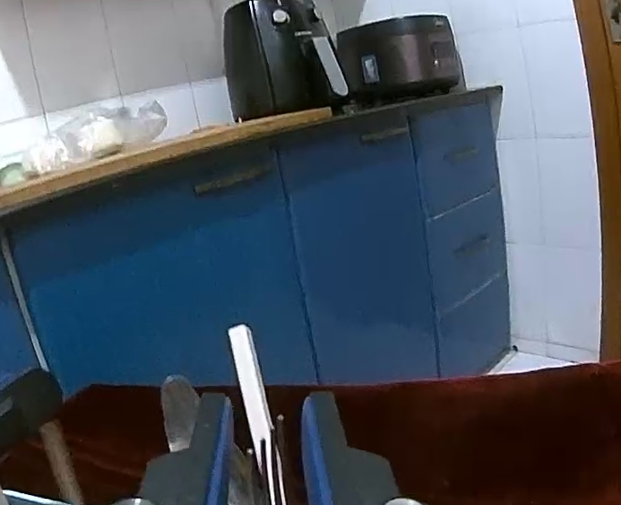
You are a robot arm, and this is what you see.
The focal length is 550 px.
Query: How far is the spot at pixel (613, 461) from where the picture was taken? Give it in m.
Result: 0.28
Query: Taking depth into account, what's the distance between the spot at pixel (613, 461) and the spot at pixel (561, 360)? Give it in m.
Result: 1.34
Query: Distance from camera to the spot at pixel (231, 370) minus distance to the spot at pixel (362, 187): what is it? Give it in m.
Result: -0.18
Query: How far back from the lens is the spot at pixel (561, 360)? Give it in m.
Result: 1.49
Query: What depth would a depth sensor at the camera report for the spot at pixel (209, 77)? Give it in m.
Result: 1.37
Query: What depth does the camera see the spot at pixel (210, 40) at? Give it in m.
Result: 1.37
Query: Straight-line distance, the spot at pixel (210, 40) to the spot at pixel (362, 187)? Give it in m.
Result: 0.64
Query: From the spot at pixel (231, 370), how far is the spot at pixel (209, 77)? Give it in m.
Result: 0.83
